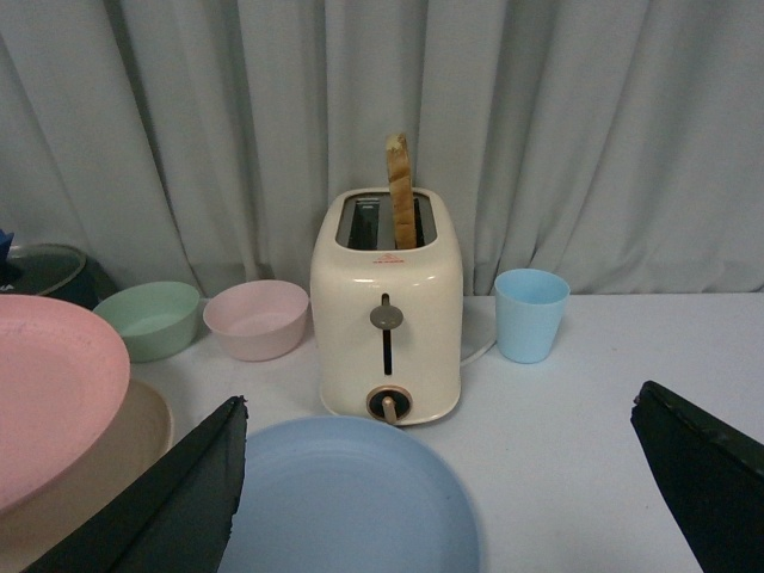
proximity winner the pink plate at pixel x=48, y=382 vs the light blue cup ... pink plate
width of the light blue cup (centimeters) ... 6.6
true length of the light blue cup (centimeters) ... 10.2
